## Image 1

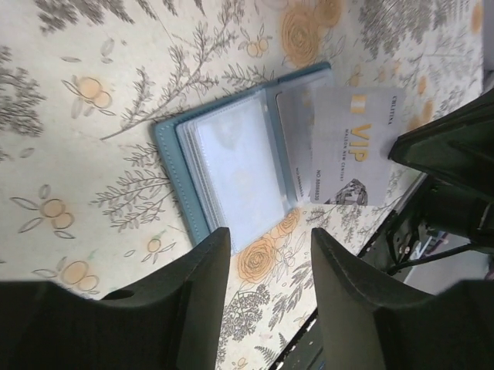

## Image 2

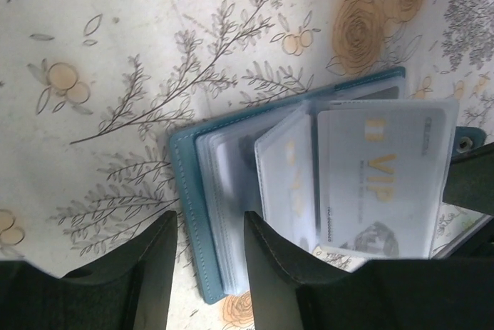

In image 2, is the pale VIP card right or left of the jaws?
right
